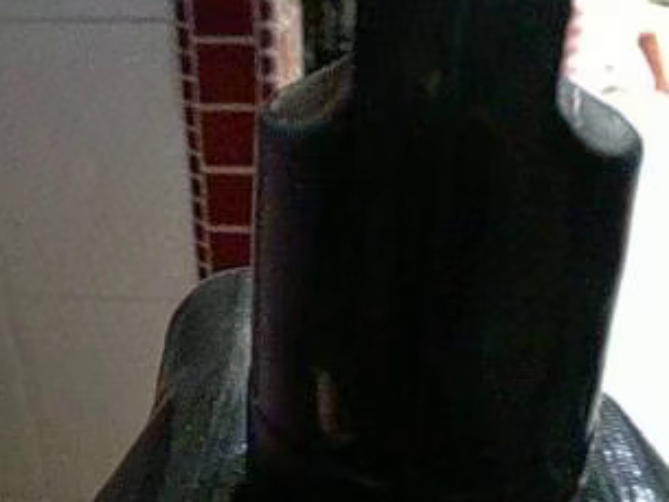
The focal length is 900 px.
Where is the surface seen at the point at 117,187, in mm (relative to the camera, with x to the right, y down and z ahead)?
(-184, -53, 753)

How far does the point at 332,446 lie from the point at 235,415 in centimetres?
1.4

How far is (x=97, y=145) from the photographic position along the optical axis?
0.739 meters

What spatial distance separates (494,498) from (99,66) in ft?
2.295

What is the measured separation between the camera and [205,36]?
0.681 metres

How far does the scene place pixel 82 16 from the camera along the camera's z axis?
2.275 ft

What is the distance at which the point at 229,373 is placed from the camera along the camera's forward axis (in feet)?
0.236

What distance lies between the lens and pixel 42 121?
0.737 meters

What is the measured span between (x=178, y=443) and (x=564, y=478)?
2.8 centimetres

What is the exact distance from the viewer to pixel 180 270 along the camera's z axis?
2.549 feet

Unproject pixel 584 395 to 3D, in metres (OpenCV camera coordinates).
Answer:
(0.016, 0.009, 0.057)

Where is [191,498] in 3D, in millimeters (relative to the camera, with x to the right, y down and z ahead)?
(-10, 17, 60)

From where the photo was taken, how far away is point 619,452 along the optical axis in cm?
6.7

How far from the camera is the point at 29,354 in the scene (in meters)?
0.843

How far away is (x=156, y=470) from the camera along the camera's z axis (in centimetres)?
6.3
